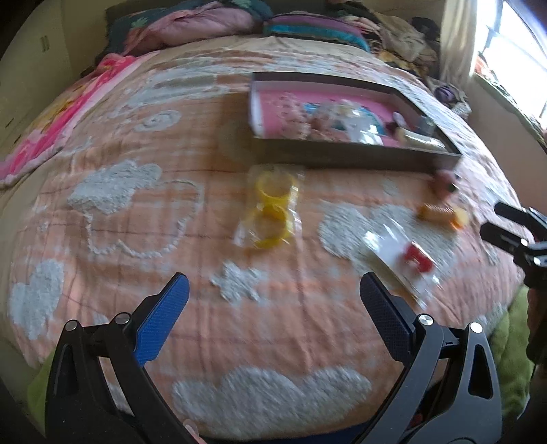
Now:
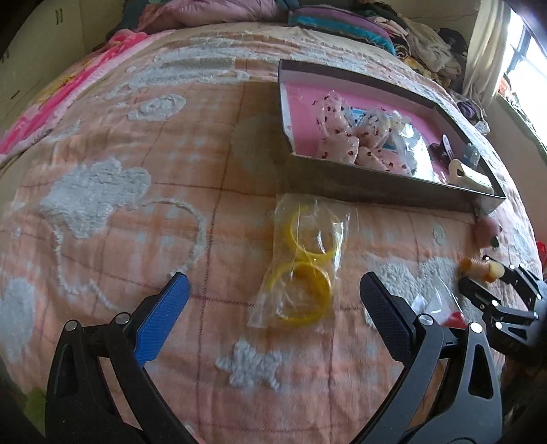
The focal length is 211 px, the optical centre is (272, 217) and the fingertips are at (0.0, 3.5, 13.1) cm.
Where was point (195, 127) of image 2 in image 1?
[189, 132]
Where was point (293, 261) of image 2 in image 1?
[262, 203]
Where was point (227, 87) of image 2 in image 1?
[212, 100]
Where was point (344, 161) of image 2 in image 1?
[294, 138]
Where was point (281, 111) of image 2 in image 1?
[252, 113]
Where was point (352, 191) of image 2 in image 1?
[304, 159]
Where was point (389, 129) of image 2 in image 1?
[336, 114]
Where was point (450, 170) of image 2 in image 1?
[396, 137]
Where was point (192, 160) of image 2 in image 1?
[190, 154]
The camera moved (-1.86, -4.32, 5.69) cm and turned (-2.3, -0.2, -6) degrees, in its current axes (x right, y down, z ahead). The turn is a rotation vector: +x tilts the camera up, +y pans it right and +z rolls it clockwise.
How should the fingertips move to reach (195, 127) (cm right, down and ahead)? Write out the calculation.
Same point in image 1: (189, 132)
Lens distortion: too large to triangulate
Estimated depth: about 18.4 cm
Right of the camera: about -7.7 cm
Down from the camera: about -8.9 cm
Offset = (right, down, depth) - fingertips = (-7.7, -8.9, 18.4) - (0.0, 3.5, 13.1) = (-7.7, -12.4, 5.3) cm
Between the fingers? no
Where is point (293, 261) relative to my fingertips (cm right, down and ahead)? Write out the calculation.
Same point in image 1: (262, 203)
Lens distortion: small
Corrected for the turn = (262, 203) rotated by (2.3, 0.2, 6) degrees = (265, 194)
Shift in y = 194 - 261 = -67 px
Pixels from centre = 194 - 217 = -23 px
Depth = (focal length * move down - pixels from centre * move ahead) / shift = (211 * (-4.32) - (-23) * 5.69) / (-67) = (-911.52 - (-130.87)) / (-67) = -780.65 / (-67) = 11.7 cm
Right of the camera = (x - centre x) * depth / focal length = (293 - 272) * 11.7 / 211 = 1.2 cm
Down from the camera = (y - centre y) * depth / focal length = (261 - 217) * 11.7 / 211 = 2.4 cm
Offset = (right, down, depth) - fingertips = (1.2, 2.4, 11.7) - (0.0, 3.5, 13.1) = (1.2, -1.1, -1.4) cm
Between the fingers? maybe
